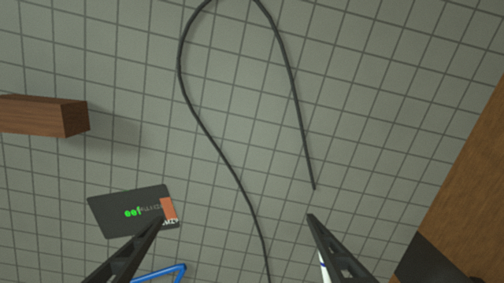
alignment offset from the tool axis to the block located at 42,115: 15 cm to the left, then 7 cm up
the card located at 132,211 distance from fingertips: 13 cm
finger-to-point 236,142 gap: 7 cm
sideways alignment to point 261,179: 2 cm to the right
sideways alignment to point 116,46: 10 cm to the left
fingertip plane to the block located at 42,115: 3 cm
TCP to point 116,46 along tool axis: 6 cm
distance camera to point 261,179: 21 cm
